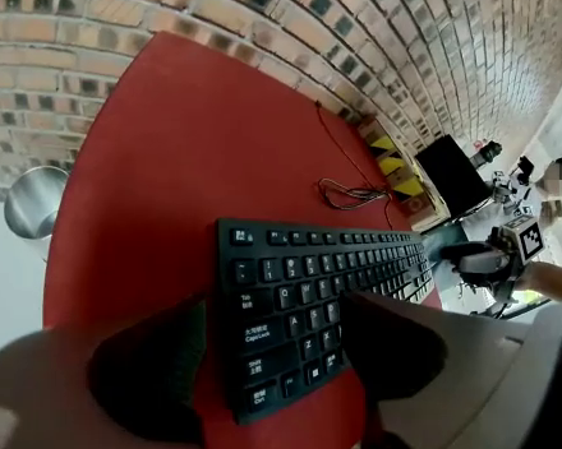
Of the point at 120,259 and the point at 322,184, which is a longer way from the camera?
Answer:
the point at 322,184
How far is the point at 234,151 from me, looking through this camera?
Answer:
194 millimeters
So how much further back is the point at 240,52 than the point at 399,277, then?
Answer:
101 millimeters
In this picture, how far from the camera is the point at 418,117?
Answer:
652 millimeters
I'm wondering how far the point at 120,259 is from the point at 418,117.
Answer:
1002 millimeters
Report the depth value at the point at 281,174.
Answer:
224 millimeters
